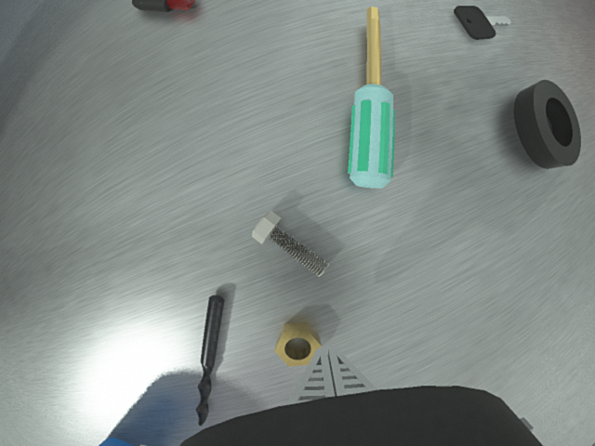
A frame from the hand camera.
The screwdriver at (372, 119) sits 104mm from the camera.
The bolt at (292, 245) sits 115mm from the camera.
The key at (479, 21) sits 114mm from the camera.
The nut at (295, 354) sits 123mm from the camera.
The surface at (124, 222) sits 125mm from the camera.
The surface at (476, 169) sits 123mm from the camera.
